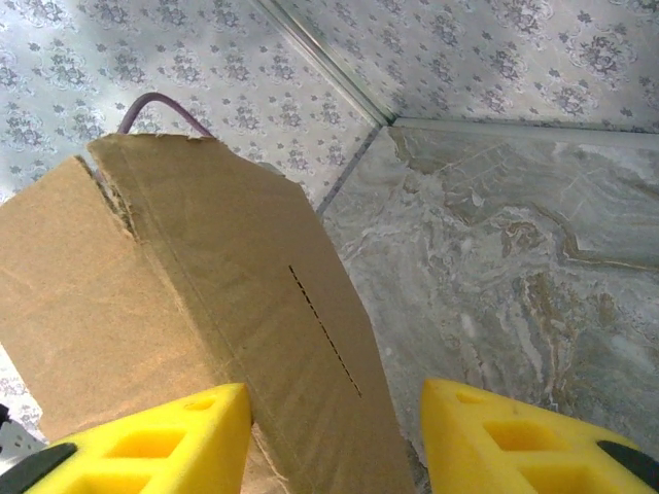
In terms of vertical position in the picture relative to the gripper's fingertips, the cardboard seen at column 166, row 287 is further up.
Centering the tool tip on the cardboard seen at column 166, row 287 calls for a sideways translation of 42 millimeters left.
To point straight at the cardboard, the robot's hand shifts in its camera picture up.
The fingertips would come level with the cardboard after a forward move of 17 millimeters.
